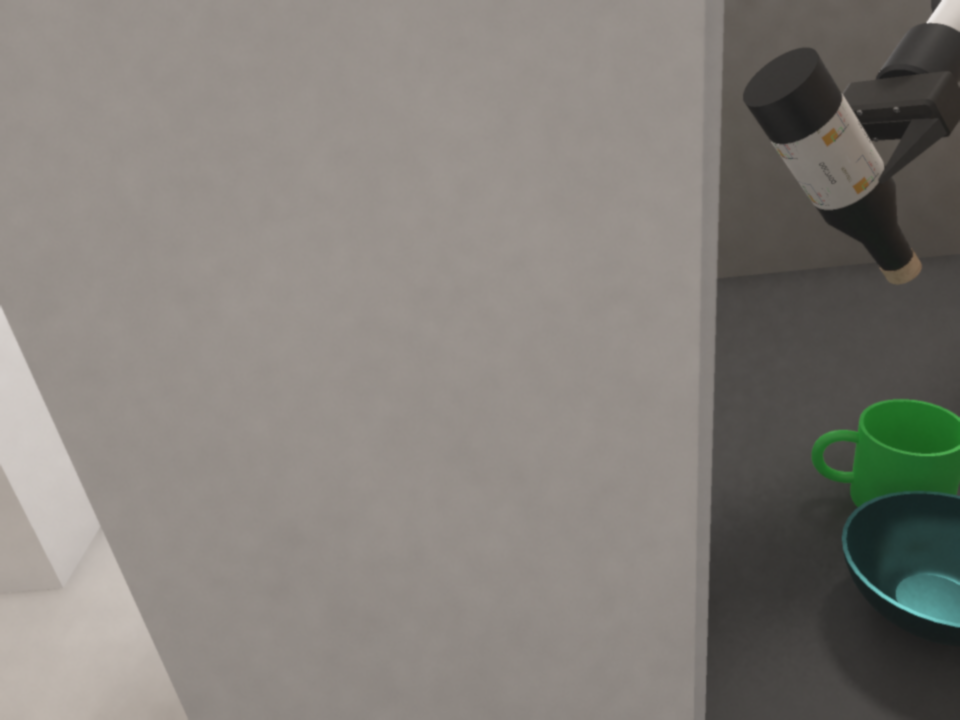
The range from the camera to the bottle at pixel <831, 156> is 0.636 m.
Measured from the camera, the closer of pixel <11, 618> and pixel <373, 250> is pixel <373, 250>.
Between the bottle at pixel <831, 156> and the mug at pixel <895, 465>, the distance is 0.262 m.
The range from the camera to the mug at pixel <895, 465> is 0.693 m.
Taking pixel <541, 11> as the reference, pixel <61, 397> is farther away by 0.079 m.
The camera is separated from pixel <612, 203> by 0.172 m.
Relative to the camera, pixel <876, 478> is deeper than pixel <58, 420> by 0.473 m.
